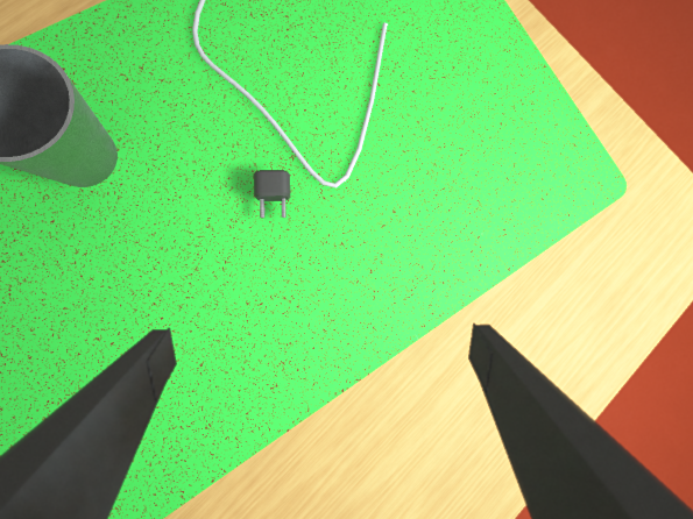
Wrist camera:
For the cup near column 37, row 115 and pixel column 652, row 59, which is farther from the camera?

Pixel column 652, row 59.

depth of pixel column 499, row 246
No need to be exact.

Approximately 416 mm.

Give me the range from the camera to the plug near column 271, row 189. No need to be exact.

Approximately 373 mm.

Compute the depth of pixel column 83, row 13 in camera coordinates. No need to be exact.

Approximately 397 mm.

